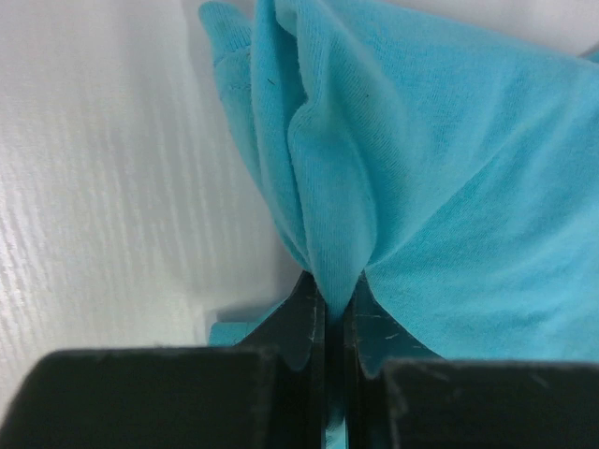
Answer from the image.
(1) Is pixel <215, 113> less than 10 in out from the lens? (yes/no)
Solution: Yes.
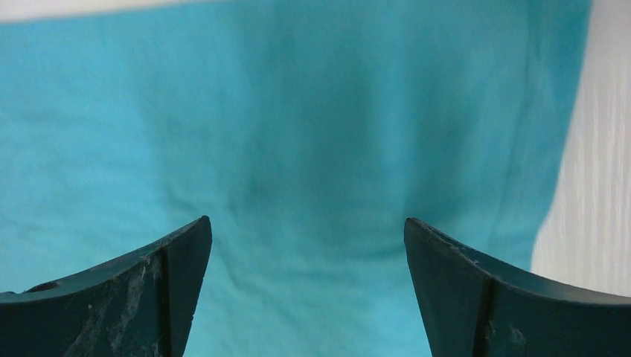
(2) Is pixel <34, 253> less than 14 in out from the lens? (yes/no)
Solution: Yes.
